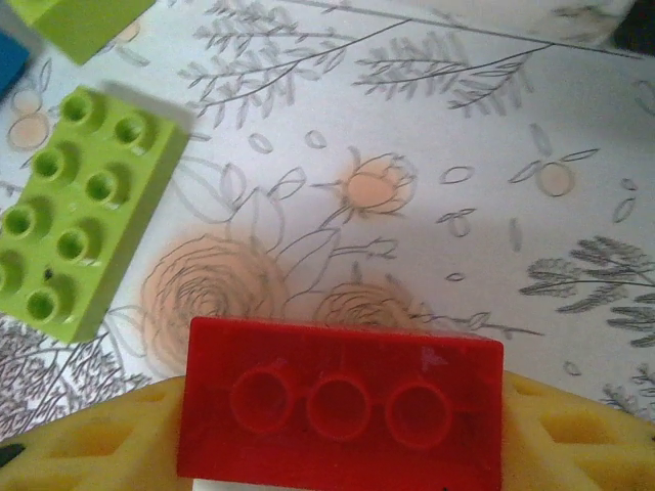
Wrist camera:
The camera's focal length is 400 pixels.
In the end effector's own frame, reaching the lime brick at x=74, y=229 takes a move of 7 cm left, 3 cm up and 2 cm forward.
